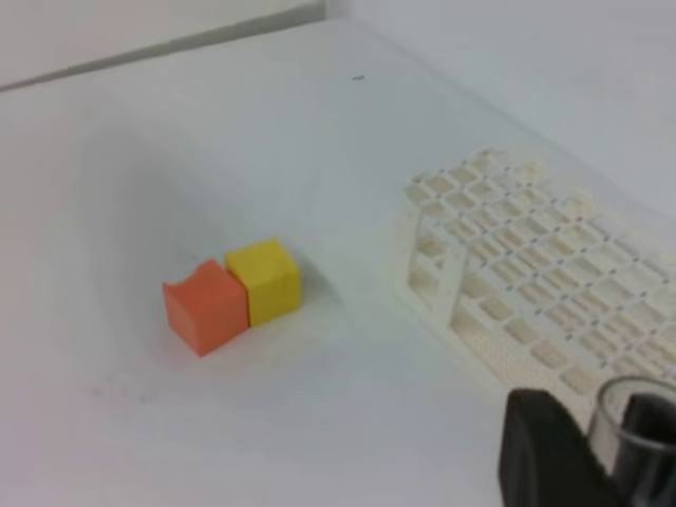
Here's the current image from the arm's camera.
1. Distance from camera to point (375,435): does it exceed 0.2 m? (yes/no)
Yes
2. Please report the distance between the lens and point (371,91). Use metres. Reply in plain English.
The estimated depth of point (371,91) from the camera is 0.616 m.
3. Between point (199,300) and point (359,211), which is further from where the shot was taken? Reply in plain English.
Of point (359,211) and point (199,300), the one with the larger depth is point (359,211).
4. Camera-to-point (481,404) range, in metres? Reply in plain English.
Measured from the camera, point (481,404) is 0.361 m away.
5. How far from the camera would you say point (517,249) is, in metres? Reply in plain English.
The distance from the camera to point (517,249) is 0.357 m.
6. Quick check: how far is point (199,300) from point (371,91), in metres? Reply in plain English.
A string stretched from point (199,300) to point (371,91) would measure 0.333 m.
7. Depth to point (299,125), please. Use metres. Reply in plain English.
The depth of point (299,125) is 0.569 m.
